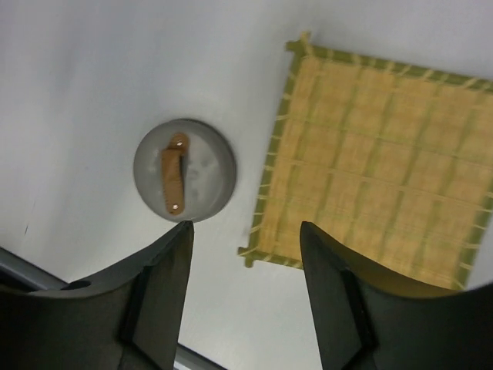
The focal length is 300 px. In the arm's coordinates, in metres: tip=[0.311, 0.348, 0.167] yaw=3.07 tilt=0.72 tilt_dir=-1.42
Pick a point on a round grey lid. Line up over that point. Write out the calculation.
Round grey lid: pixel (208, 165)
Going straight down, the gripper lands at: (278, 181)
Offset right in the image ≈ -0.066 m
Offset up in the image ≈ 0.017 m
Image right, in the arm's axes = (cos(yaw), sin(yaw)) = (cos(3.07), sin(3.07)) = (-0.997, 0.072)
Image up, in the arm's axes = (-sin(yaw), cos(yaw)) = (-0.072, -0.997)
Move = offset right * image right + offset up * image up = -0.066 * (-0.997, 0.072) + 0.017 * (-0.072, -0.997) = (0.065, -0.022) m
Goal = tip + move = (0.311, 0.348) + (0.065, -0.022) = (0.376, 0.326) m
Distance to move = sqrt(0.065^2 + (-0.022)^2) = 0.069 m
Lined up to begin with (within 0.02 m)? 0.069 >= 0.02, so no
